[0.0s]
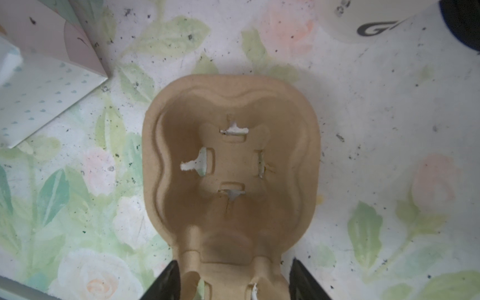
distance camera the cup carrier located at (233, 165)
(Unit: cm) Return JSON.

{"estimate_cm": 14.5}

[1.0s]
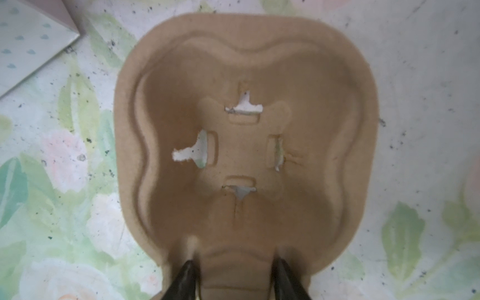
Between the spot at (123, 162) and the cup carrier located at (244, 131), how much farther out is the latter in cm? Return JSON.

{"estimate_cm": 3.8}

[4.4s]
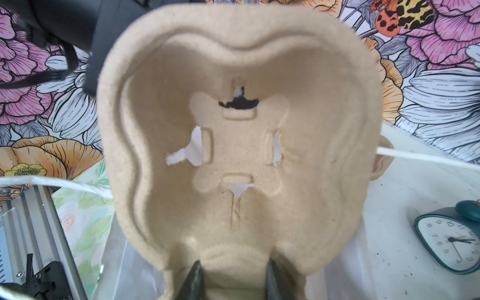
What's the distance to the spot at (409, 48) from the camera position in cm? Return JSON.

{"estimate_cm": 40.4}

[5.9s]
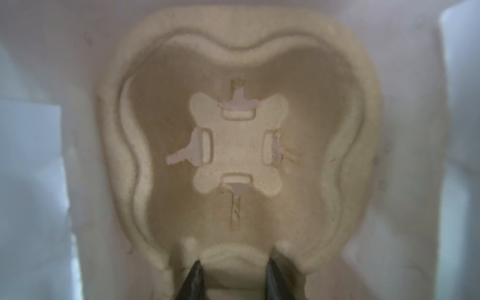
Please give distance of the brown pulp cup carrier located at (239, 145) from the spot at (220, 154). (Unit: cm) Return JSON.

{"estimate_cm": 1.2}

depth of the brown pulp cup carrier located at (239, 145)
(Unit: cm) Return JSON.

{"estimate_cm": 10.8}

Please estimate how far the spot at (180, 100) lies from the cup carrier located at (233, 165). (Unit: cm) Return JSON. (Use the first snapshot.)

{"estimate_cm": 6.1}

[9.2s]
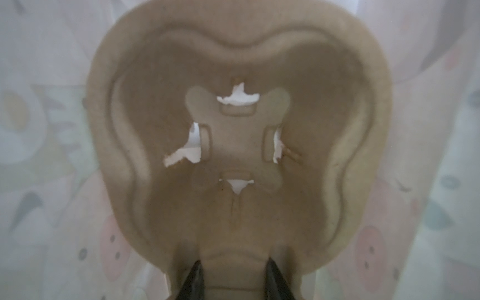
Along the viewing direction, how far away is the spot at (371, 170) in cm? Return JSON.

{"estimate_cm": 8.0}

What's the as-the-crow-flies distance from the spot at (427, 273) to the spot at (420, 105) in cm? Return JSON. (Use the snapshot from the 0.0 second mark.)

{"estimate_cm": 12.7}

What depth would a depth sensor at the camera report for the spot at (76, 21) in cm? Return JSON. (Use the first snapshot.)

{"estimate_cm": 14.3}

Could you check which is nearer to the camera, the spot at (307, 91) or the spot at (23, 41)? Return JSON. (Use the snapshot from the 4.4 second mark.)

{"estimate": "spot at (307, 91)"}

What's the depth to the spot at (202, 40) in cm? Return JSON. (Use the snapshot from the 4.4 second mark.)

{"estimate_cm": 6.9}

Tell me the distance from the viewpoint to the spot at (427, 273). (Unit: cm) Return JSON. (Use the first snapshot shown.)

{"estimate_cm": 15.3}

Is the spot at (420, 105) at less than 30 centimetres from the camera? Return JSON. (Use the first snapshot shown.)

{"estimate": true}

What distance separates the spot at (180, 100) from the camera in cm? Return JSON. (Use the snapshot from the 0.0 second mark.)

{"estimate_cm": 10.9}

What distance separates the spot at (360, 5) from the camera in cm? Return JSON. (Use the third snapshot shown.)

{"estimate_cm": 42.7}

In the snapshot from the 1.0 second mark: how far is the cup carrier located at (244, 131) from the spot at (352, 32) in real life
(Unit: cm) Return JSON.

{"estimate_cm": 8.1}

